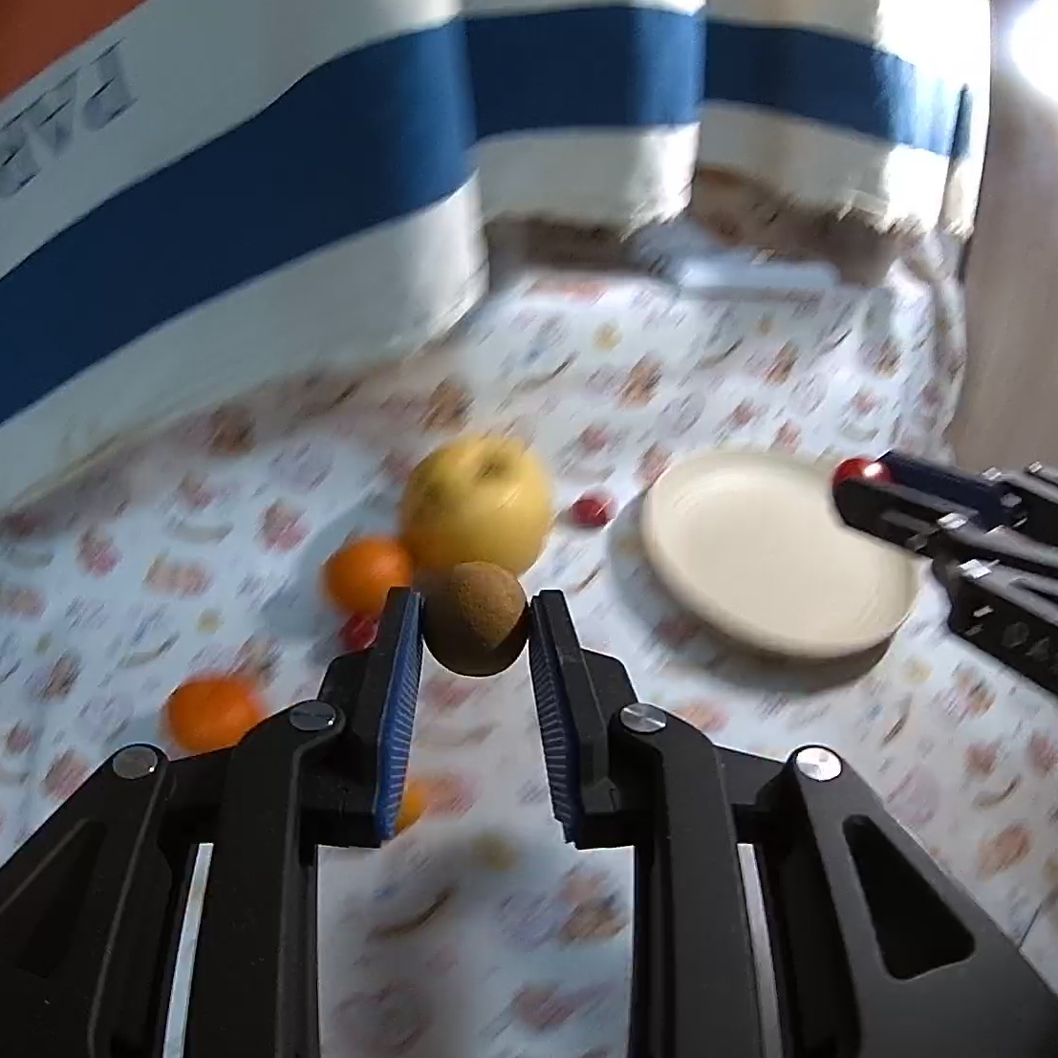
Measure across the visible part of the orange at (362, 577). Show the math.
Actual span ≈ 4.9 cm
Opposite edges: (335, 605), (399, 541)
Span in pixels = √((399 − 335)² + (605 − 541)²) = 91 px
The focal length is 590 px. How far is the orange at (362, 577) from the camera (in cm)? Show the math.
Distance = focal length × actual span / span in pixels = 590 × 4.9 / 91 = 31.8 cm
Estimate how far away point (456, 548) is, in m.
0.307
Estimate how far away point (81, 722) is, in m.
0.250
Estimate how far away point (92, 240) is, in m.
0.207
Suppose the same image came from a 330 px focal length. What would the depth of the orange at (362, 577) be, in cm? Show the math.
Distance = focal length × actual span / span in pixels = 330 × 4.9 / 91 = 17.8 cm
